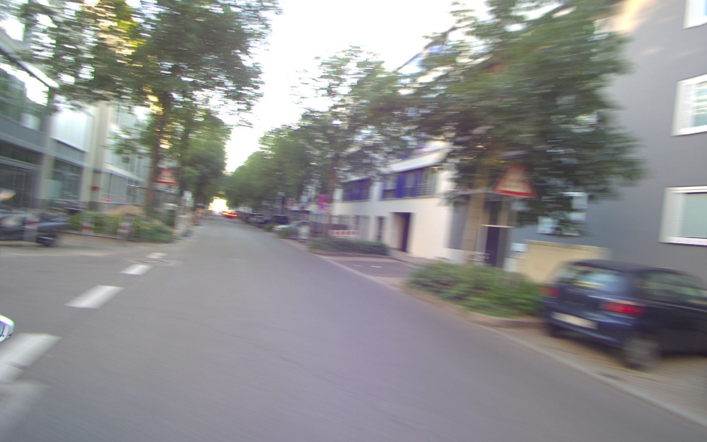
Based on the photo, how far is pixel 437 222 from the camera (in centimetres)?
2050

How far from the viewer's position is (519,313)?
24.8 feet

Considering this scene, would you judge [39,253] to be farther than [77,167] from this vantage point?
No

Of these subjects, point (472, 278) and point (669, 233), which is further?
point (669, 233)

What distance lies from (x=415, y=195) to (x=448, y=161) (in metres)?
14.5

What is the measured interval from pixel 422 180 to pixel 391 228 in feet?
14.4

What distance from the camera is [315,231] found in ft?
83.4

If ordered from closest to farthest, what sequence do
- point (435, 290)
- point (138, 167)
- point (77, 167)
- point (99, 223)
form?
point (435, 290) → point (99, 223) → point (77, 167) → point (138, 167)

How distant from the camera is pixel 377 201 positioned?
28.5 meters

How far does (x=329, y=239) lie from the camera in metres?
20.1

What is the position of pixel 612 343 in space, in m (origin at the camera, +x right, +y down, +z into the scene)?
(3.85, 1.61, 5.43)

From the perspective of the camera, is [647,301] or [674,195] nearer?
[647,301]

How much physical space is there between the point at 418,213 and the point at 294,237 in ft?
37.7

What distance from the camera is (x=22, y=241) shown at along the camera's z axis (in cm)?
936

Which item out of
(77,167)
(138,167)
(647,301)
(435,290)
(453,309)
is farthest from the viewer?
(138,167)

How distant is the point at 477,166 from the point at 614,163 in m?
3.90

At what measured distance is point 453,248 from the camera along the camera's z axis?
1921 cm

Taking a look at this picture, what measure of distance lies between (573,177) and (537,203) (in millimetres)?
1399

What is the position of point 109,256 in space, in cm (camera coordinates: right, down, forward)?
(-680, 70, 1007)

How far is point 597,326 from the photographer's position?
5585mm

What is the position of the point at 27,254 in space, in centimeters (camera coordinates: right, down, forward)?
(-803, 56, 891)

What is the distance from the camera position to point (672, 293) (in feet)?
18.8

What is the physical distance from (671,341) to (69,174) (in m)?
29.0
